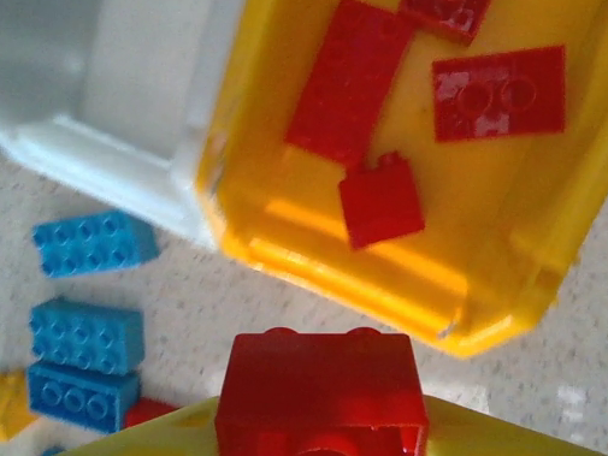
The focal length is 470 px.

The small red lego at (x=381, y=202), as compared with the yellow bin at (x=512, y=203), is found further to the left in the image.
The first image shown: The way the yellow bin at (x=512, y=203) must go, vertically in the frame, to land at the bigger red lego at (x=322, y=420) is down.
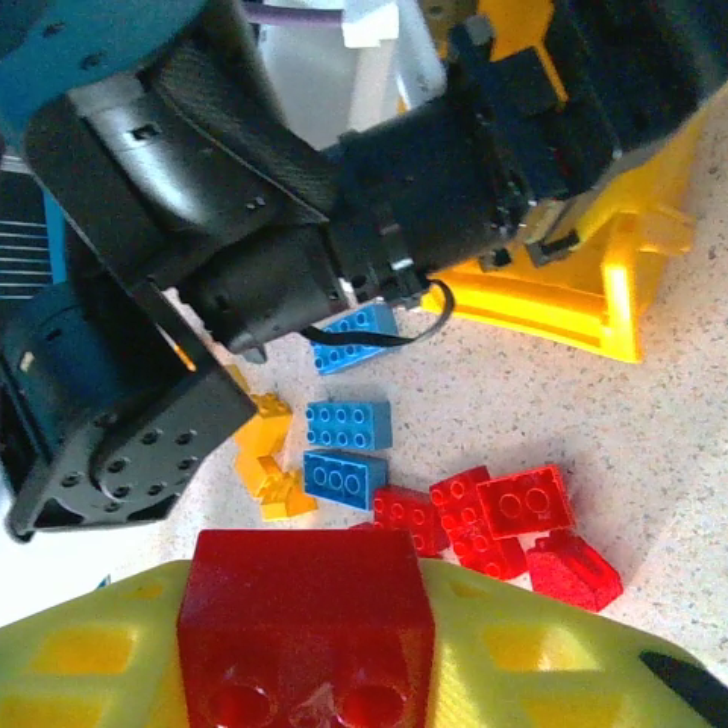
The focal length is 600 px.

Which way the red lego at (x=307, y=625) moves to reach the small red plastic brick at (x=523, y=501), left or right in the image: right.
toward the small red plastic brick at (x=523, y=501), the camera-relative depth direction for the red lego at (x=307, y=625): farther
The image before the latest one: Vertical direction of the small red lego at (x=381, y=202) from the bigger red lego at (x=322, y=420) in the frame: up
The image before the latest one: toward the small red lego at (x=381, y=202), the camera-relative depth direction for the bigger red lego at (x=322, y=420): farther
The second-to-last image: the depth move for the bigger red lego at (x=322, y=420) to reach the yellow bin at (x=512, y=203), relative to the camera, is farther
